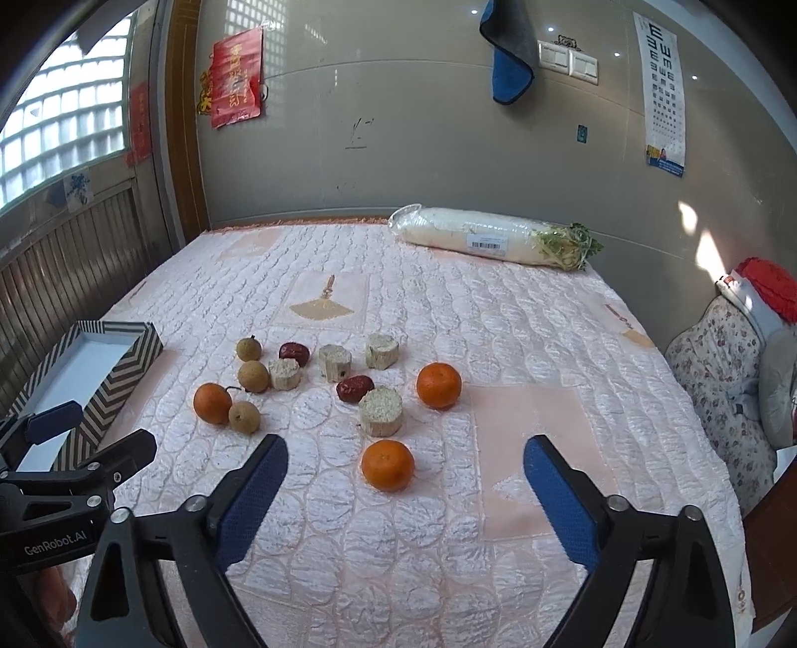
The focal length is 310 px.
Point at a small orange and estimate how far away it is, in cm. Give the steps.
Pixel: (388, 464)
Edge pixels: (360, 465), (414, 465)
Size in pixels = 414 - 360 = 54 px
Actual size ≈ 3.2 cm
Depth = focal length * actual size / size in pixels = 310 * 3.2 / 54 = 18.4 cm
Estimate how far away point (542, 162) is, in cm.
59.1
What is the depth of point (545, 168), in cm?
59.9
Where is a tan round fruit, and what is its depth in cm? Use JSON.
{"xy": [253, 377], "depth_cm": 22.8}
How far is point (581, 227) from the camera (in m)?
0.407
